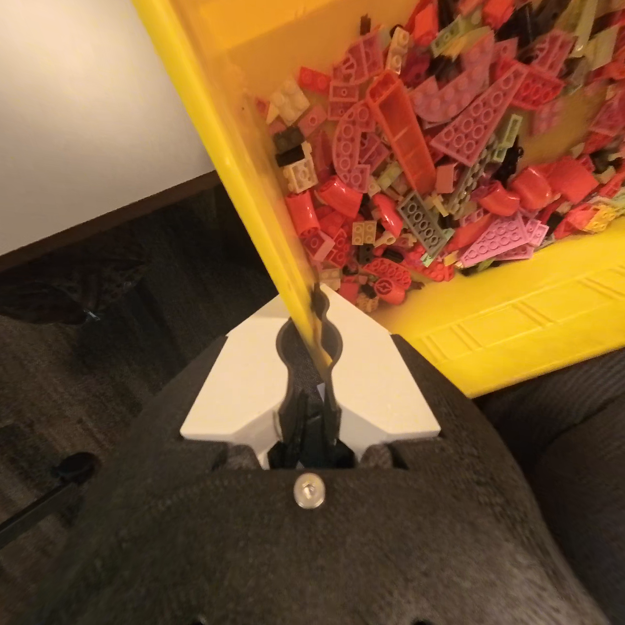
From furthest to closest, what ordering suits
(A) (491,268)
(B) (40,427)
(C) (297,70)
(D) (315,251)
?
(B) (40,427) → (A) (491,268) → (D) (315,251) → (C) (297,70)

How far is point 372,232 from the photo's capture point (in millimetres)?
184

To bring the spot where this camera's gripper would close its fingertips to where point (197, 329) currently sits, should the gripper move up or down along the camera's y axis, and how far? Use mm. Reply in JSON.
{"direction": "down", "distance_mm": 72}

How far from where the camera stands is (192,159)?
6.21 inches

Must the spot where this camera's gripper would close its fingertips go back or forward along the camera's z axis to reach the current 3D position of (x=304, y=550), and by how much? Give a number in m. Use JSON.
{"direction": "back", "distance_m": 0.109}

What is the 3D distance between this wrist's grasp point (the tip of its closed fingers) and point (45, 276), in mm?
530

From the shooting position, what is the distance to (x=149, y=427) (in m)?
0.065

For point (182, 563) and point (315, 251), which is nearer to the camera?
point (182, 563)

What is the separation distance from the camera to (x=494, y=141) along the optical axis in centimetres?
16.2

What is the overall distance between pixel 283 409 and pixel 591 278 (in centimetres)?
23.6

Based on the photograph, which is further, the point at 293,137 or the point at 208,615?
the point at 293,137

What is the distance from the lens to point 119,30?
5.32 inches

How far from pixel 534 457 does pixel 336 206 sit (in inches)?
8.21

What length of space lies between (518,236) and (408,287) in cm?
8.8

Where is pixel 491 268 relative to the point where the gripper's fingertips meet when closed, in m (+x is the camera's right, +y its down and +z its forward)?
(0.150, -0.022, 0.068)

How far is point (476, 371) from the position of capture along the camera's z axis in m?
0.167

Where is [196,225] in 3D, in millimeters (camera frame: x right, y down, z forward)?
(-351, -262, 793)

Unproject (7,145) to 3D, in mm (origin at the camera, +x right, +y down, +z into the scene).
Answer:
(-171, -94, 147)

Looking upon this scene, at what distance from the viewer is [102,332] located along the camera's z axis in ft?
2.879

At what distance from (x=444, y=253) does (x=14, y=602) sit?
7.658 ft

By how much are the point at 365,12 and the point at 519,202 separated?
0.501 feet

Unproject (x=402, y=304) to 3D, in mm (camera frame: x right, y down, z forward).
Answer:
(77, -7, 224)

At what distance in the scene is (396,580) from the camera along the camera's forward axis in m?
0.040

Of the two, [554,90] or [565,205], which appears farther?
[565,205]

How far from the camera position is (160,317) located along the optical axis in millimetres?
873

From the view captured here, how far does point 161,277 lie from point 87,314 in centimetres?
29.2

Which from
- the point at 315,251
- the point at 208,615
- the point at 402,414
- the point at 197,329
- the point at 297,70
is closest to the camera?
the point at 208,615
